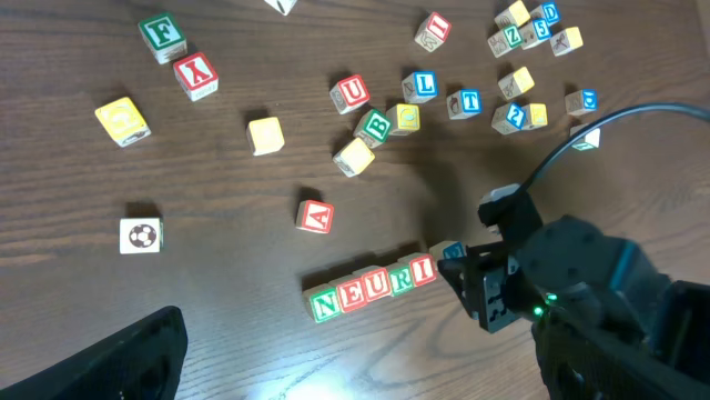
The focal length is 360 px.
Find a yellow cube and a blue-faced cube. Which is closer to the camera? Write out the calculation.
Yellow cube: at (264, 135), depth ≈ 36.4 cm
Blue-faced cube: at (419, 88), depth ≈ 43.6 cm
Comparison: 36.4 < 43.6
Closer: yellow cube
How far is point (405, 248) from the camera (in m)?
0.45
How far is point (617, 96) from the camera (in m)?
0.63
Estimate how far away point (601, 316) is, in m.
0.24
